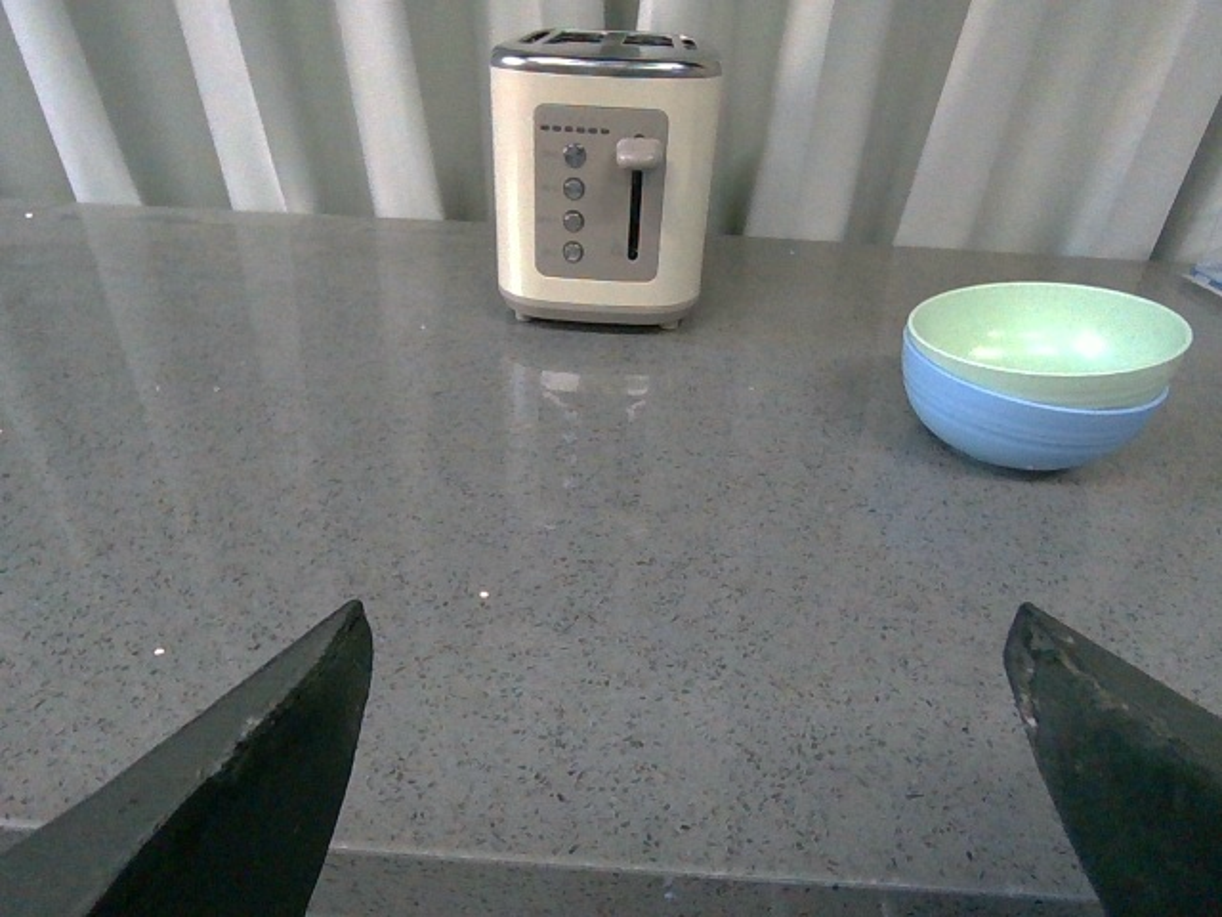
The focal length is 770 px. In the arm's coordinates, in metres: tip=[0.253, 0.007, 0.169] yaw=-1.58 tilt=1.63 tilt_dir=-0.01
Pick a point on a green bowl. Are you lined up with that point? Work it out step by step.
Green bowl: at (1066, 344)
Spot straight below the gripper: below the image
Offset right in the image ≈ 0.265 m
Offset up in the image ≈ 0.353 m
Image right, in the arm's axes = (cos(yaw), sin(yaw)) = (cos(-1.58), sin(-1.58)) = (-0.009, -1.000)
Image up, in the arm's axes = (-sin(yaw), cos(yaw)) = (1.000, -0.009)
Move = offset right × image right + offset up × image up = 0.265 × (-0.009, -1.000) + 0.353 × (1.000, -0.009) = (0.351, -0.268) m
Target = tip + move = (0.253, 0.007) + (0.351, -0.268) = (0.604, -0.261) m
Length of the move = √(0.351² + (-0.268)²) = 0.442 m
Lined up (within 0.02 m)? 0.442 ≥ 0.02, so no
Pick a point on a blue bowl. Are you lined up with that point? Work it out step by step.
Blue bowl: at (1003, 430)
Spot straight below the gripper: below the image
Offset right in the image ≈ 0.191 m
Offset up in the image ≈ 0.266 m
Image right, in the arm's axes = (cos(yaw), sin(yaw)) = (cos(-1.58), sin(-1.58)) = (-0.009, -1.000)
Image up, in the arm's axes = (-sin(yaw), cos(yaw)) = (1.000, -0.009)
Move = offset right × image right + offset up × image up = 0.191 × (-0.009, -1.000) + 0.266 × (1.000, -0.009) = (0.264, -0.193) m
Target = tip + move = (0.253, 0.007) + (0.264, -0.193) = (0.517, -0.186) m
Length of the move = √(0.264² + (-0.193)²) = 0.327 m
Lined up (within 0.02 m)? 0.327 ≥ 0.02, so no
